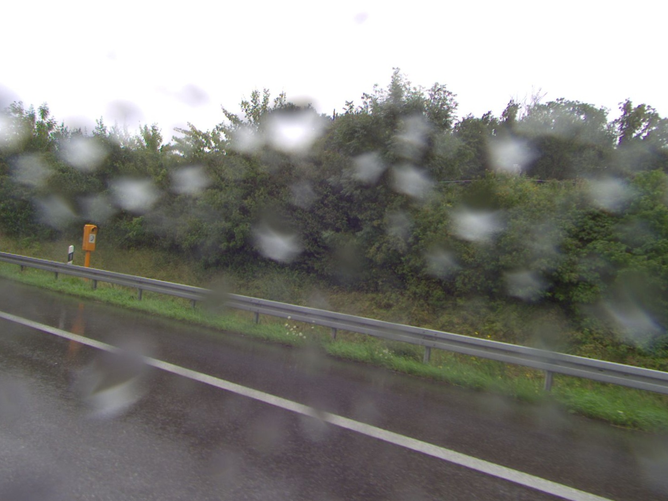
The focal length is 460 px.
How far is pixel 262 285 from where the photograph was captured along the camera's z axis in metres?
14.5

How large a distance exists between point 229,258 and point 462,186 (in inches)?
317

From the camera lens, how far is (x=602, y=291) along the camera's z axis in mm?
10417

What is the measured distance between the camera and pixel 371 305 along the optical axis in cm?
1282

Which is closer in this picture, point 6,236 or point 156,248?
point 156,248

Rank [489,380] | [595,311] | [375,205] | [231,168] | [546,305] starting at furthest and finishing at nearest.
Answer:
[231,168], [375,205], [546,305], [595,311], [489,380]

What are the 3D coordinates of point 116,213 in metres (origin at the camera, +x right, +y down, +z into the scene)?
(-9.46, -1.55, 19.41)

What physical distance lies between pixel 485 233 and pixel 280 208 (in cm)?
628

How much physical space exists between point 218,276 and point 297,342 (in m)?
7.42

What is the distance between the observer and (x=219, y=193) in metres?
14.9

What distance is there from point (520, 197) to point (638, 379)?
5.66 m

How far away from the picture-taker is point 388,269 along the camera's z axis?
1334cm

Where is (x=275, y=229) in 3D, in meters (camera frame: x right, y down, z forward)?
(-1.91, -0.63, 14.79)

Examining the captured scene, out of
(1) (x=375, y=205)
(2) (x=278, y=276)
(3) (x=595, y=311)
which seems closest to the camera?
(3) (x=595, y=311)

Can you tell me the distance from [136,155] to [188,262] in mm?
6354

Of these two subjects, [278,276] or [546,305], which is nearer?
[546,305]

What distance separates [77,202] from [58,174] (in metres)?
2.07

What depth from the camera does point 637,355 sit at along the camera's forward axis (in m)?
9.96

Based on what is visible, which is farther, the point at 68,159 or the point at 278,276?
the point at 68,159

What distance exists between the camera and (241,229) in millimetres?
14545

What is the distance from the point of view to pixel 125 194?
1860 centimetres

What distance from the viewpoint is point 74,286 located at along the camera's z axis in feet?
43.2

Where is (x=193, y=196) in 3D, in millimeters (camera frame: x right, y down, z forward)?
(-5335, -1953, 17108)
